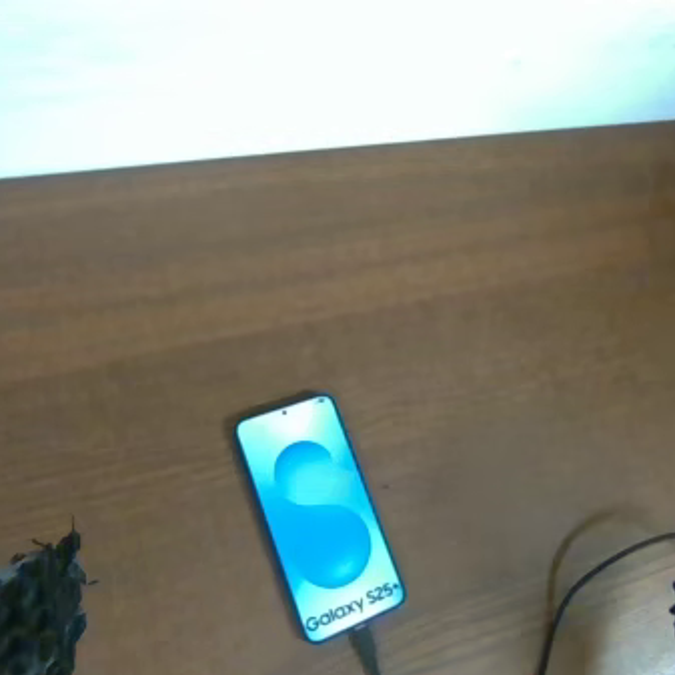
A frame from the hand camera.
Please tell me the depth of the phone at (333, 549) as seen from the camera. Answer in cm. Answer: 44.6 cm
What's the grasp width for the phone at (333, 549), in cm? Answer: 7.3 cm
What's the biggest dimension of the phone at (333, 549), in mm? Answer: 157 mm
